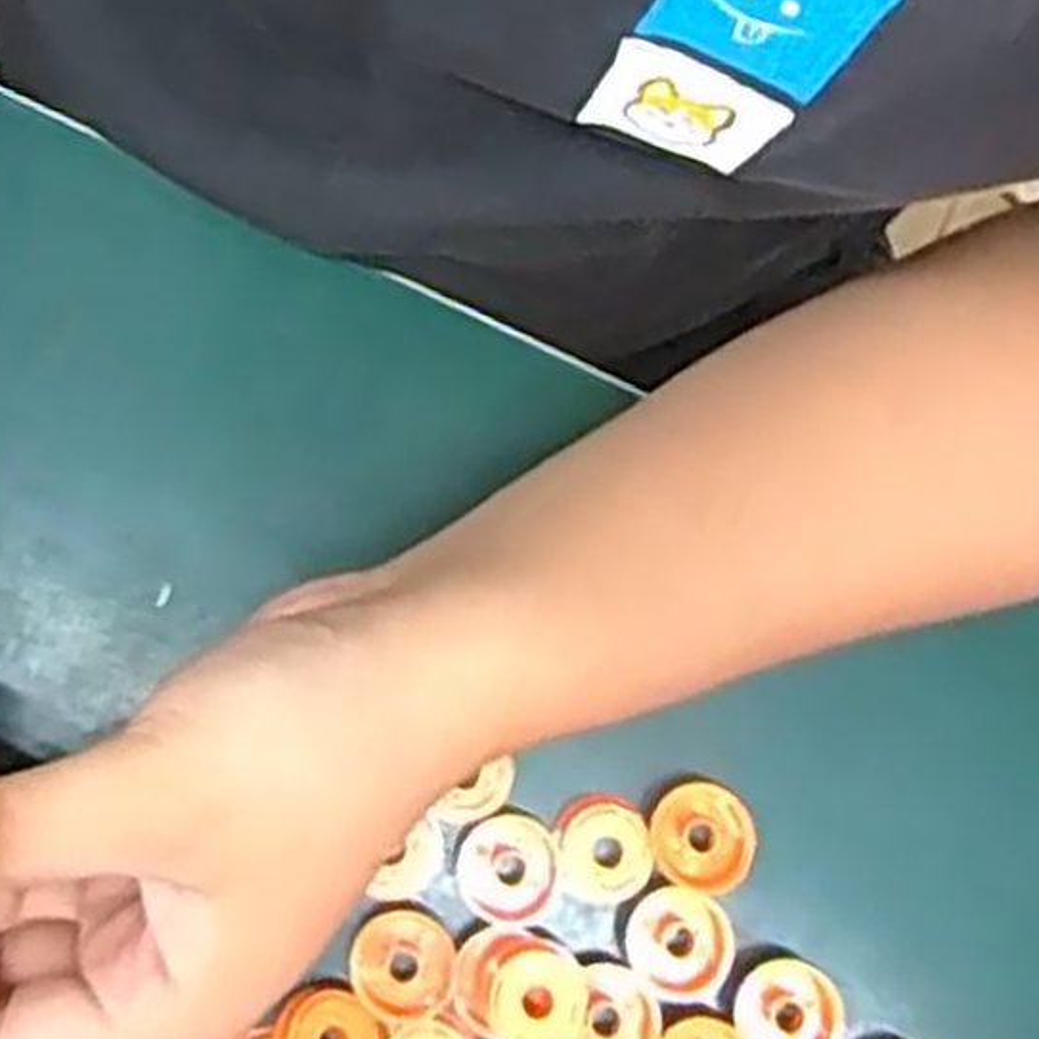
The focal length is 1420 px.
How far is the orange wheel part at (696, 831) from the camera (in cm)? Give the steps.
Edge pixels: (702, 779), (702, 892)
Actual size ≈ 2.8 cm
Size in the image = 892 − 779 = 113 px
Distance = focal length × actual size ÷ size in the image = 1420 × 2.8 ÷ 113 = 35.2 cm
